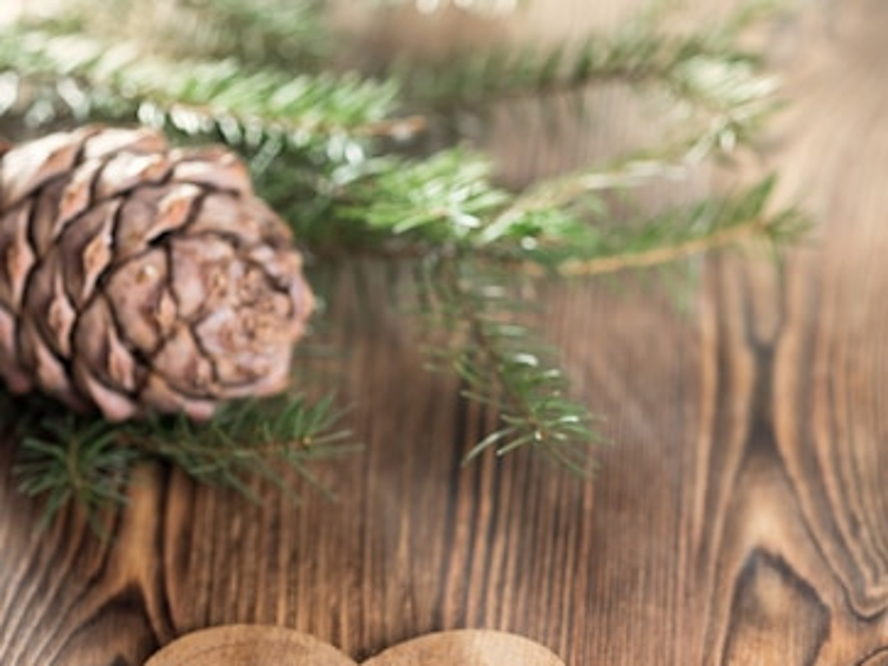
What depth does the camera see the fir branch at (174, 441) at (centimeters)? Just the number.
52.2

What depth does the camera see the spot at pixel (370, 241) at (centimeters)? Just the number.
54.6

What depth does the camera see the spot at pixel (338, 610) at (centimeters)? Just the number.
51.4

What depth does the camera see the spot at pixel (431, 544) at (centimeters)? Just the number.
52.4

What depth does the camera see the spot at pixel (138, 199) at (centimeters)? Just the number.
49.8

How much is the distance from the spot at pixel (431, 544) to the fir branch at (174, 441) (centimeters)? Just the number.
4.9

